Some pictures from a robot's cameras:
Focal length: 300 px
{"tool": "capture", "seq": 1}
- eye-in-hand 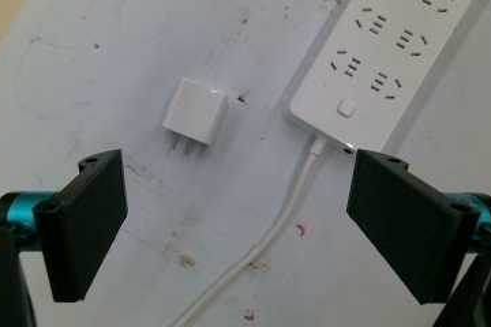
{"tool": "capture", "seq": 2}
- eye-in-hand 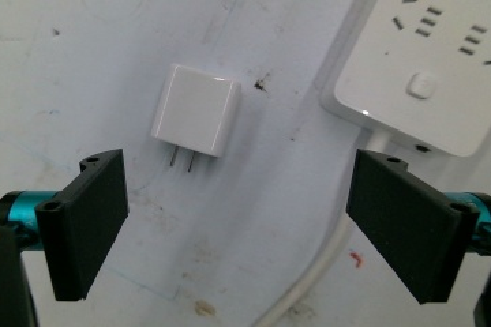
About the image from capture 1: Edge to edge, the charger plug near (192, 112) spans 5 centimetres.
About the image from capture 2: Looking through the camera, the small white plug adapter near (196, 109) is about 20 centimetres away.
